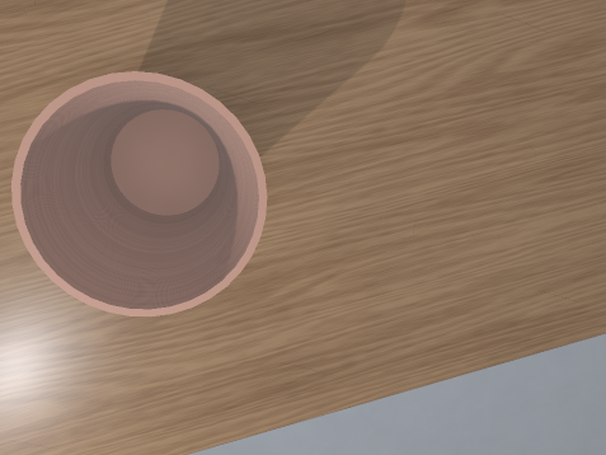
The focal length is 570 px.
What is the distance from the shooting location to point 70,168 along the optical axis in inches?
9.49

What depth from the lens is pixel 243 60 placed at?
300 millimetres

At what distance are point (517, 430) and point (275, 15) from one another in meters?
1.251

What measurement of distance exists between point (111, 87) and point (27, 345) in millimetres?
188

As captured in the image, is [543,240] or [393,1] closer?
[393,1]

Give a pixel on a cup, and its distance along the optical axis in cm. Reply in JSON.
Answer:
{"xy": [139, 193], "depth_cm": 30.4}

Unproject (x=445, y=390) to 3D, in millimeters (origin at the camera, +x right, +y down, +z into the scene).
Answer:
(308, 354, 1241)

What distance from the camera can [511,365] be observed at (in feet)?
4.106

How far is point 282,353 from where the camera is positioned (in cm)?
34.3

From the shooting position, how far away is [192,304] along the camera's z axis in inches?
8.48

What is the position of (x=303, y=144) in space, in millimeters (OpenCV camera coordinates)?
(0, -46, 315)

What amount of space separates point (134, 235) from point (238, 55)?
0.109 meters

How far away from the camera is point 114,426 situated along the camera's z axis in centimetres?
33.8

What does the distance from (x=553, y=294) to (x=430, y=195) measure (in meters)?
0.107

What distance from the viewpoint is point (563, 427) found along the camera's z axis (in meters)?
1.312

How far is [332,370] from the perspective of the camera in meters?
0.351
